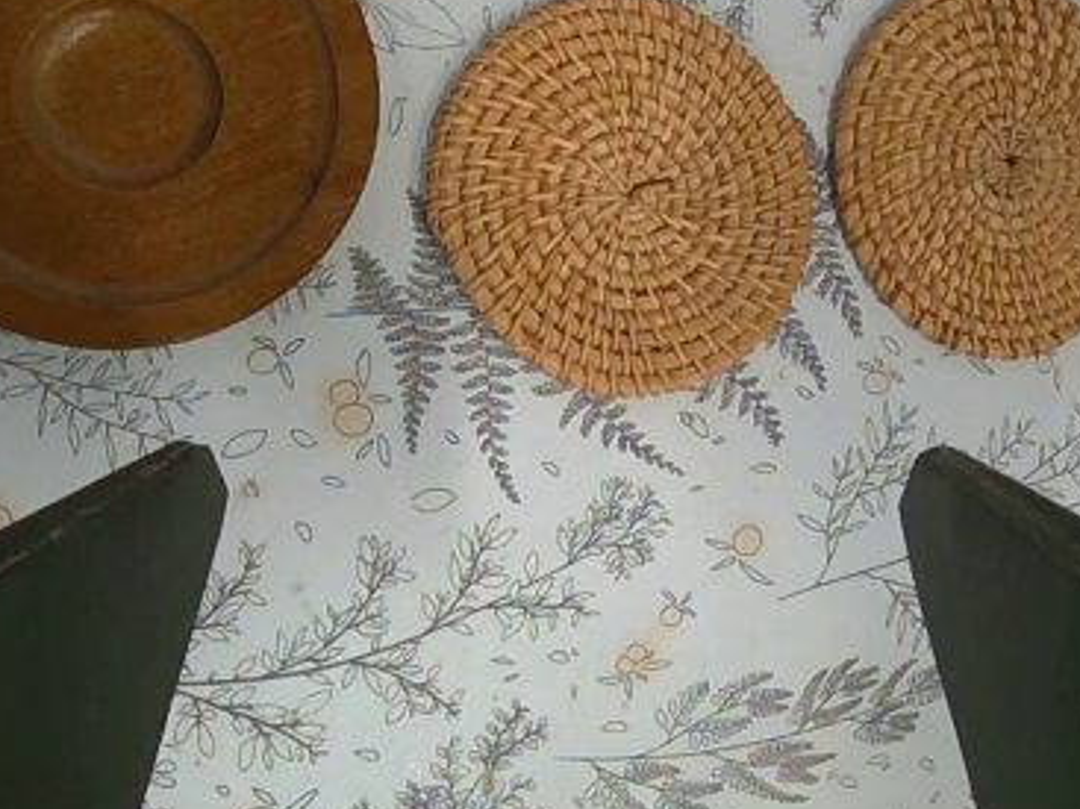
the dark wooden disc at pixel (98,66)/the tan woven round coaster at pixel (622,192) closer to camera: the dark wooden disc
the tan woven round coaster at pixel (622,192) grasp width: 4 inches
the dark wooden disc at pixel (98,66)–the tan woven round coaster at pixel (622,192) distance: 5 inches
